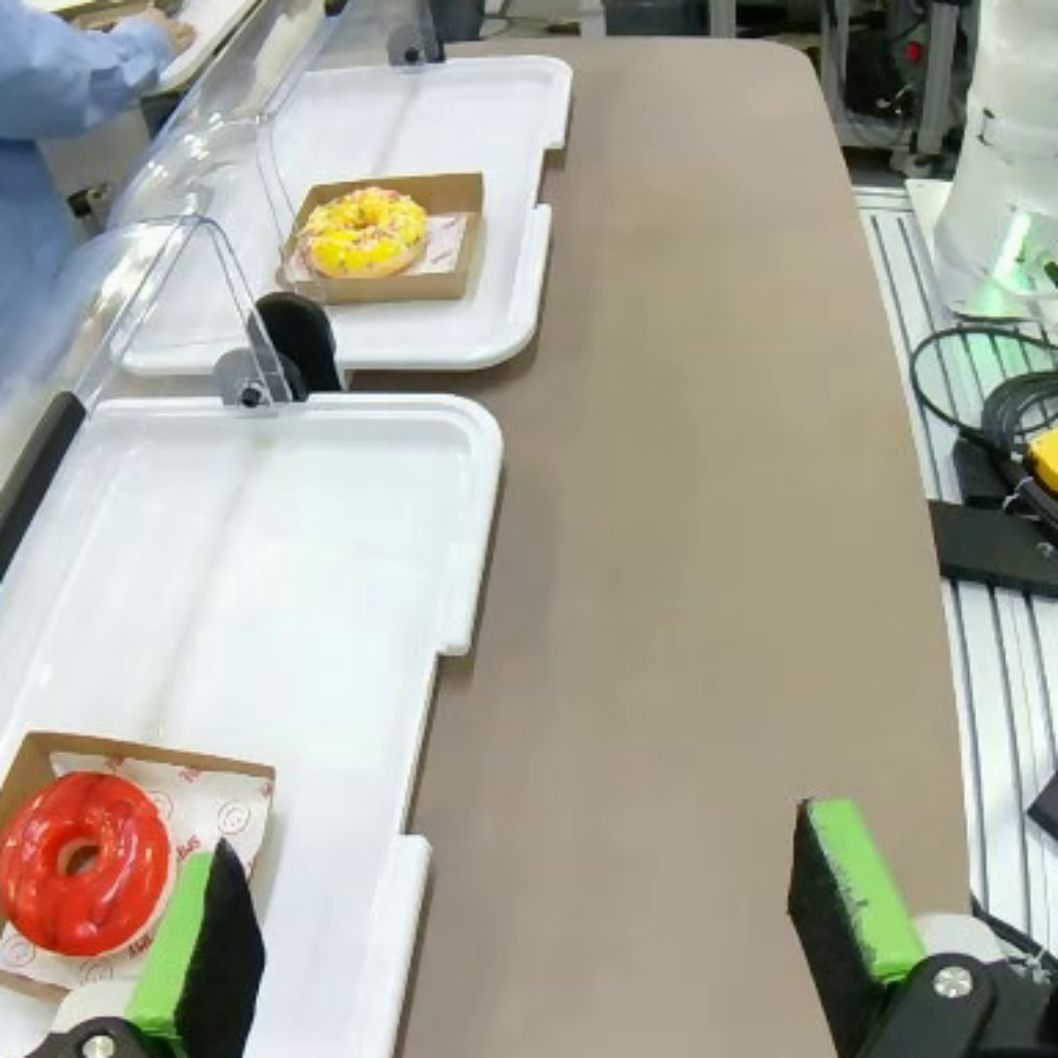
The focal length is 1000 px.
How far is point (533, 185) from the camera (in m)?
0.78
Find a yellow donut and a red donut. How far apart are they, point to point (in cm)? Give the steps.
Yellow donut: at (367, 232), depth ~ 71.6 cm
Red donut: at (86, 861), depth ~ 42.7 cm
Offset in the image plane ~ 39.9 cm
Depth offset = 71.6 - 42.7 = 28.9 cm
Straight-line distance = sqrt(offset in the image plane**2 + depth offset**2) = sqrt(39.9**2 + 28.9**2) = 49.3 cm
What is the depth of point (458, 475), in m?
0.58
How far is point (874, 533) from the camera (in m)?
0.56
